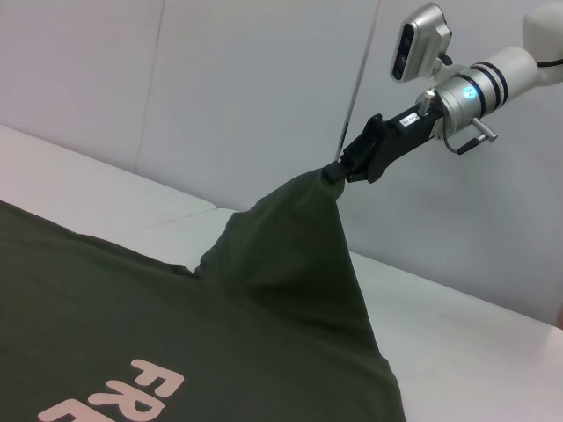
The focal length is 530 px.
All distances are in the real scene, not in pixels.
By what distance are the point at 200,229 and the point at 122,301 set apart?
0.270m

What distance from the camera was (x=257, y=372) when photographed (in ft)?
1.494

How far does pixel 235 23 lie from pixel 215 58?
0.209 ft

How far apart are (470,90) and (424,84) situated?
0.216 m

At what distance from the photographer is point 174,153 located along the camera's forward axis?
0.934 m

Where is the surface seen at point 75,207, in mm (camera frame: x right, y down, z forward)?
(-272, -10, 732)

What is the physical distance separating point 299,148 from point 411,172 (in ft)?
0.576

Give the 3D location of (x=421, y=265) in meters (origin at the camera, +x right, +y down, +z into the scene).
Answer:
(0.222, 0.079, 0.817)

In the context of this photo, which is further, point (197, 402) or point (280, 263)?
point (280, 263)

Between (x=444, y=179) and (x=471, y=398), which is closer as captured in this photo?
(x=471, y=398)

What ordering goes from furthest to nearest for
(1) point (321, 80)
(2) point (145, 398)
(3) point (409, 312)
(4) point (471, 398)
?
(1) point (321, 80) → (3) point (409, 312) → (4) point (471, 398) → (2) point (145, 398)

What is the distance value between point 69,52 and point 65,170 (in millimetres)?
236

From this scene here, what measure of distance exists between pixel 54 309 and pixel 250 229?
0.684 ft

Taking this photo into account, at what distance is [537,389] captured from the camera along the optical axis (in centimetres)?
55.4

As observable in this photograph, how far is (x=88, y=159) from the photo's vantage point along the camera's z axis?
984 mm

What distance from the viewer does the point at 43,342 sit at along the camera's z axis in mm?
425

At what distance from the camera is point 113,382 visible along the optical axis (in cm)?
39.9

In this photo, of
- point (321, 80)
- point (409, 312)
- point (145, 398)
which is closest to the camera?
point (145, 398)

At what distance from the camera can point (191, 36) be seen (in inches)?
34.38

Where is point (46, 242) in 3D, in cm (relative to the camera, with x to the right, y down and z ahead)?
(-25.3, 3.1, 59.7)

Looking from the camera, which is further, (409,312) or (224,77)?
(224,77)

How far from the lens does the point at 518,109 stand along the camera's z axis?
724 millimetres

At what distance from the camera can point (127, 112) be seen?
951 mm
